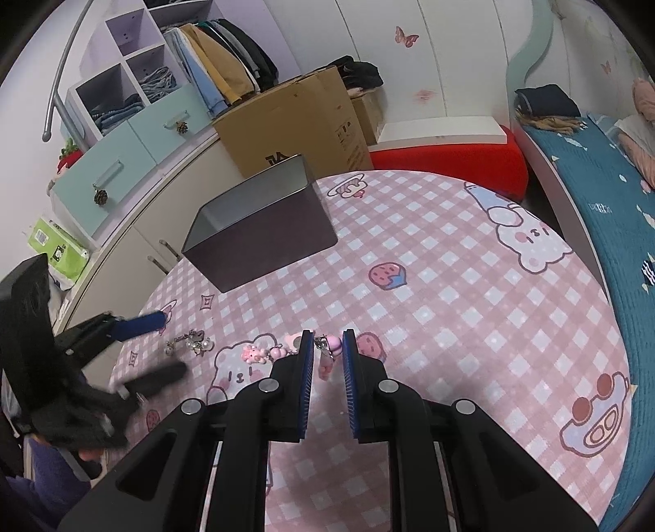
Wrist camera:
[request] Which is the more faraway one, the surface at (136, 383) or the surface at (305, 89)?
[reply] the surface at (305, 89)
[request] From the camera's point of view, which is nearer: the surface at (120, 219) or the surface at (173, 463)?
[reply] the surface at (173, 463)
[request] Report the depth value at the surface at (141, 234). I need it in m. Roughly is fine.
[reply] ~0.64m
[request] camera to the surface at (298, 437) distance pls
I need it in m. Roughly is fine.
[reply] ~0.07m
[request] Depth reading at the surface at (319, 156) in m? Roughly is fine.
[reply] ~0.81m
